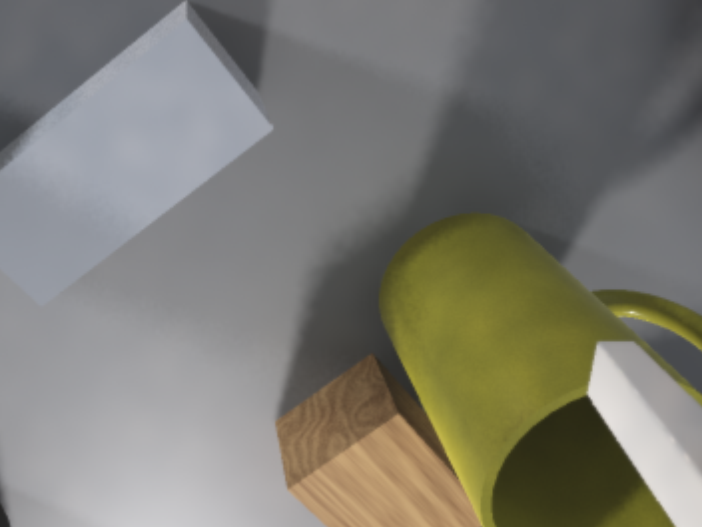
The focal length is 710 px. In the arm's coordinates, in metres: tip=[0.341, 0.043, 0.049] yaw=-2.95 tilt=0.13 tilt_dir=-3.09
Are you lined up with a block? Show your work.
Block: at (112, 156)
Where the gripper would land: (226, 121)
Gap right in the image ≈ -0.035 m
Gap up in the image ≈ 0.004 m
Image right, in the arm's axes = (cos(yaw), sin(yaw)) = (cos(-2.95), sin(-2.95)) = (-0.982, -0.190)
Image up, in the arm's axes = (-sin(yaw), cos(yaw)) = (0.190, -0.982)
Move = gap right × image right + gap up × image up = -0.035 × (-0.982, -0.190) + 0.004 × (0.190, -0.982) = (0.035, 0.003) m
New position = tip + move = (0.341, 0.043) + (0.035, 0.003) = (0.376, 0.046) m
Distance to move = √(0.035² + 0.003²) = 0.035 m
Lined up (within 0.02 m)? 0.035 ≥ 0.02, so no
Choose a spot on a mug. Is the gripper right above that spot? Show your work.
Mug: at (525, 360)
Where the gripper would land: (226, 121)
Gap right in the image ≈ 0.074 m
Gap up in the image ≈ -0.045 m
Image right, in the arm's axes = (cos(yaw), sin(yaw)) = (cos(-2.95), sin(-2.95)) = (-0.982, -0.190)
Image up, in the arm's axes = (-sin(yaw), cos(yaw)) = (0.190, -0.982)
Move = gap right × image right + gap up × image up = 0.074 × (-0.982, -0.190) + (-0.045) × (0.190, -0.982) = (-0.081, 0.030) m
New position = tip + move = (0.341, 0.043) + (-0.081, 0.030) = (0.260, 0.073) m
Distance to move = √((-0.081)² + 0.030²) = 0.086 m
Lined up (within 0.02 m)? 0.086 ≥ 0.02, so no
